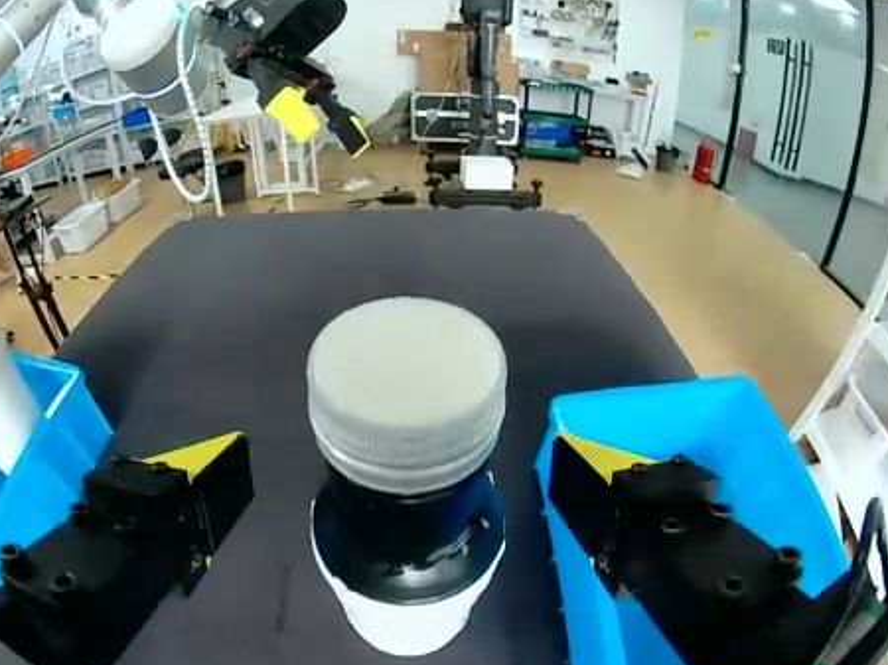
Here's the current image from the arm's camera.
[request] Please work out how wide the cap seen at [405, 371] is.
[reply] 3.7 centimeters.
